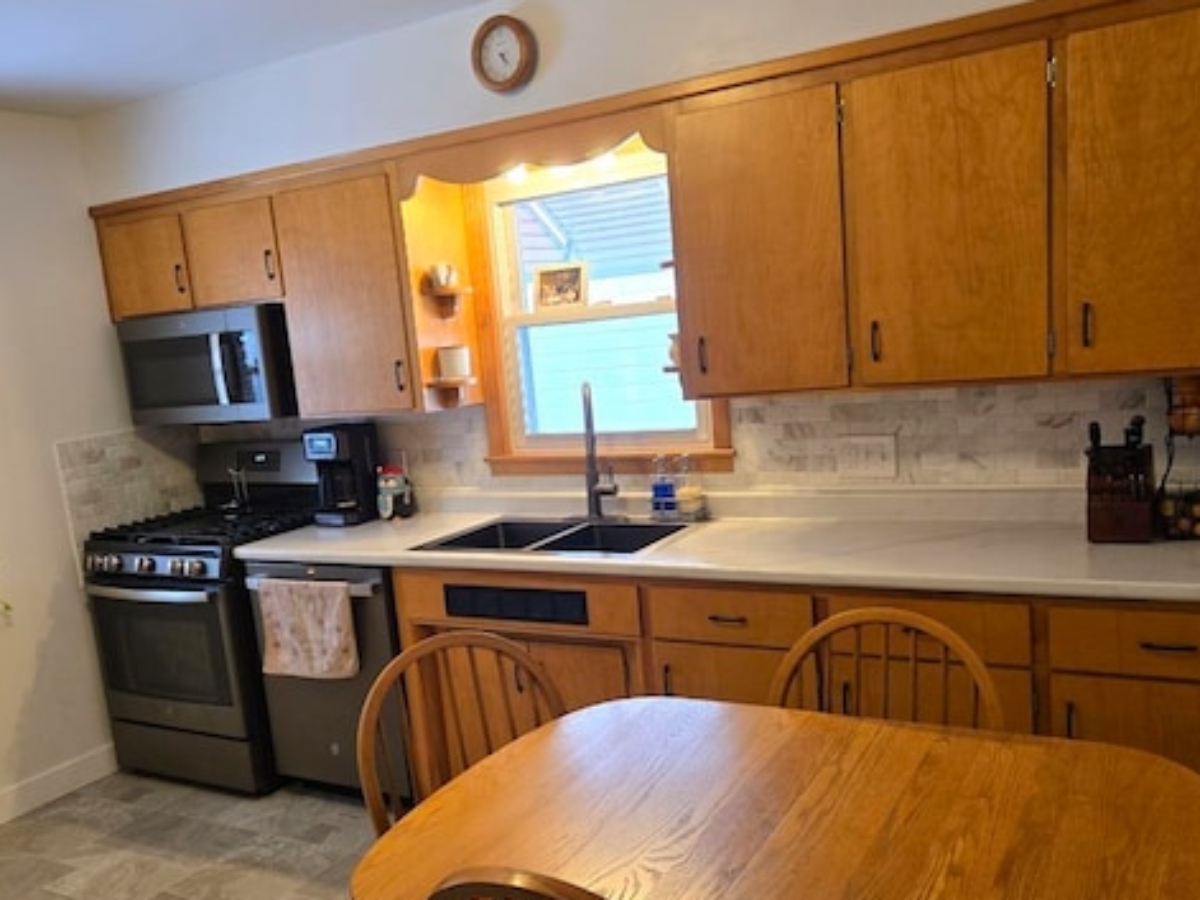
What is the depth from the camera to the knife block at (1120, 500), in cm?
241.8
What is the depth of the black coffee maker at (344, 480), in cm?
367.2
